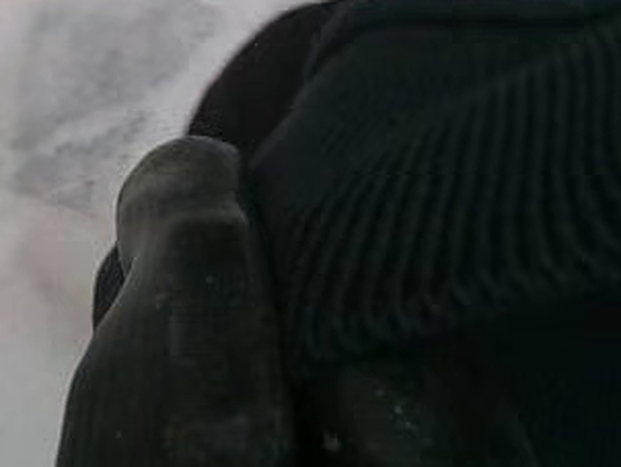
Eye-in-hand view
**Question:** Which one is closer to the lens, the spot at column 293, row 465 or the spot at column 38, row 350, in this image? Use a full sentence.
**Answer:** Comparing how far the spot at column 293, row 465 and the spot at column 38, row 350 are from the camera, the nearer is the spot at column 293, row 465.

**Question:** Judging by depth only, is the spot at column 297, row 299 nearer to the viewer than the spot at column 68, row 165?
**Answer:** Yes

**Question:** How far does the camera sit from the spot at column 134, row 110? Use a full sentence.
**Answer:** Measured from the camera, the spot at column 134, row 110 is 70.0 cm away.

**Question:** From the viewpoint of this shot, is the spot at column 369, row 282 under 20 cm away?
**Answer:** Yes

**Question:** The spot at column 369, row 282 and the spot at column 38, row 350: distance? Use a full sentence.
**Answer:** Going straight from the spot at column 369, row 282 to the spot at column 38, row 350 covers 61.8 cm.

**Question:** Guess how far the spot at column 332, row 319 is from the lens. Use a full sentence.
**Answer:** From the look of it, the spot at column 332, row 319 is 6.3 cm from the camera.

